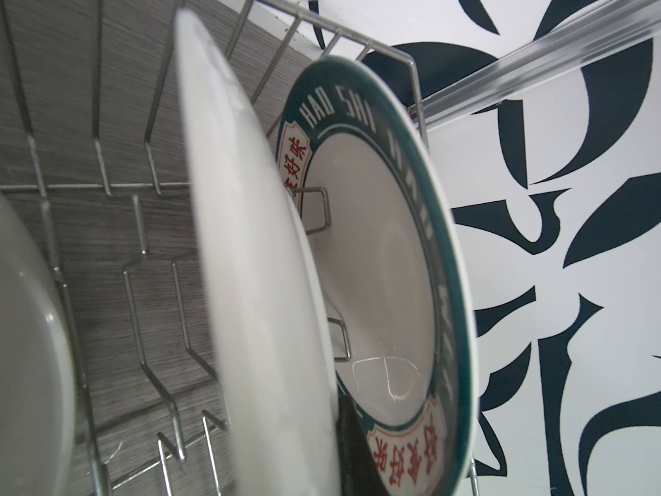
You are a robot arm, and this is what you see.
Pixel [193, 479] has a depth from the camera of 18.8 cm.
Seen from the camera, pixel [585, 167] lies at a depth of 31.5 cm.
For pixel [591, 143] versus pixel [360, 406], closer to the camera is pixel [360, 406].
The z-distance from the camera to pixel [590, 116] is 31.4 cm.
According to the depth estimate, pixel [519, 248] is 35.5 cm from the camera.
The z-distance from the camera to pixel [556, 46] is 32.1 cm.
